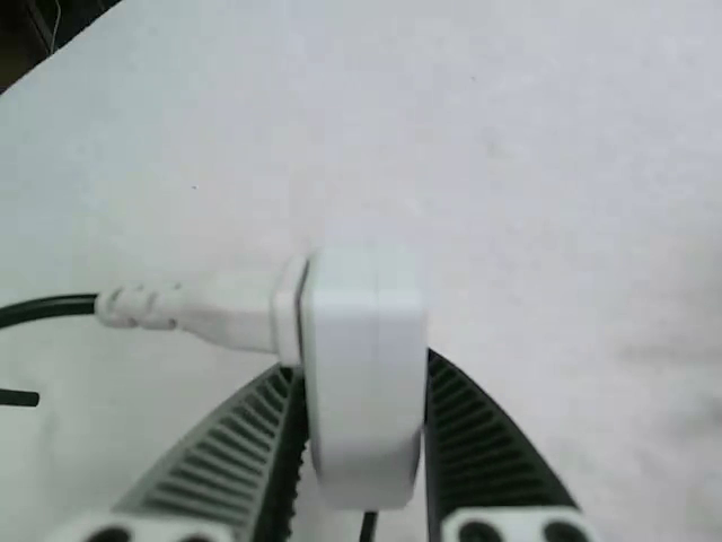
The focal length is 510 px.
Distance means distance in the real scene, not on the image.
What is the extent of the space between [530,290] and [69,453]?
0.618 feet

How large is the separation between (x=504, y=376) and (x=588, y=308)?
34mm

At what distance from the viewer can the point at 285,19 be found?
0.200 metres

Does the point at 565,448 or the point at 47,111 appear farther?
the point at 47,111

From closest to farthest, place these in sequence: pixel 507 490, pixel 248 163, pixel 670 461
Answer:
pixel 507 490, pixel 670 461, pixel 248 163

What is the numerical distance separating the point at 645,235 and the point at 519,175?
0.140ft

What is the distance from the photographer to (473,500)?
0.278 feet

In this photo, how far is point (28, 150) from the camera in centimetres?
22.6

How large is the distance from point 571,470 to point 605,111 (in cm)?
11.4

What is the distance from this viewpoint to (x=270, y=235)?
19.2 centimetres

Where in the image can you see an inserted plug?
[216,309]

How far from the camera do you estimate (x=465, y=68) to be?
17.9cm

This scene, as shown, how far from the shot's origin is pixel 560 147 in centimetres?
16.8

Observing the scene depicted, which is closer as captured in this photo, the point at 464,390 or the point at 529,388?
the point at 464,390

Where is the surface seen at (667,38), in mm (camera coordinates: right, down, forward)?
(98, -73, 162)

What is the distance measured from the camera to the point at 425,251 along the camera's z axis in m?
0.175

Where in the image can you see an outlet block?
(362, 328)

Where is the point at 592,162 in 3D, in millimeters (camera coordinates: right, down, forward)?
(75, -34, 164)

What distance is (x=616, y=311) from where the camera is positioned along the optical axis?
158 mm
